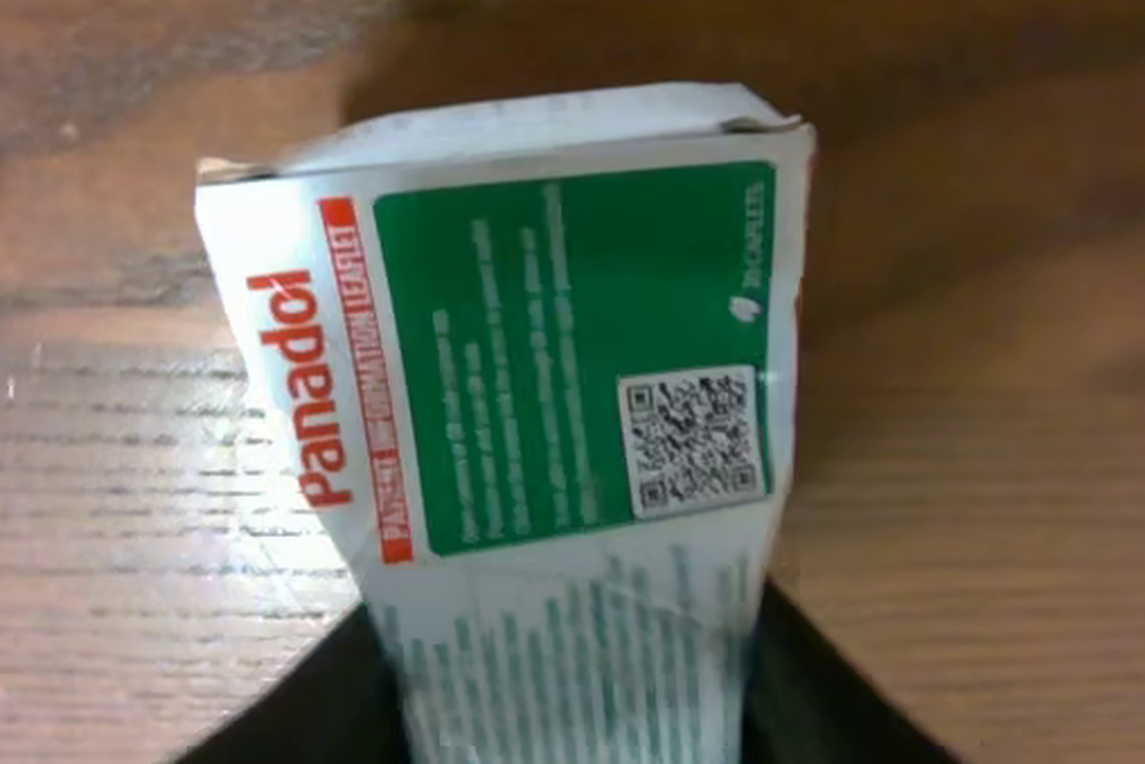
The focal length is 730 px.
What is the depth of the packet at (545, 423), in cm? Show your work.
True size ≈ 4.8 cm
Edges: (280, 423), (792, 423)
Size in pixels = 792 − 280 = 512 px
Depth = focal length × true size / size in pixels = 730 × 4.8 / 512 = 6.8 cm
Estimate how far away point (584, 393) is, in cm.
6.7
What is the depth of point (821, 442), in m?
0.100
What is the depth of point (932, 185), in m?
0.087
